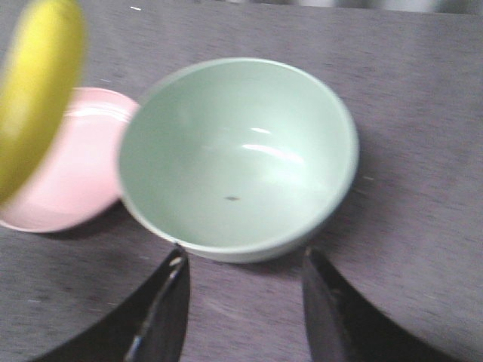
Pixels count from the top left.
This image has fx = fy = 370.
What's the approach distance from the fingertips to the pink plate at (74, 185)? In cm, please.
29.0 centimeters
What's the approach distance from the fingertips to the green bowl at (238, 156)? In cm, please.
28.0 centimeters
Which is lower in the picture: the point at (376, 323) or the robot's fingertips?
the point at (376, 323)
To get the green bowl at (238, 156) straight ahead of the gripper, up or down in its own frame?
down
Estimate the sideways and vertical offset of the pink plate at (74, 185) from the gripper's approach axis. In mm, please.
187 millimeters to the left, 88 millimeters down
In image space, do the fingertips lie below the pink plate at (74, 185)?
yes
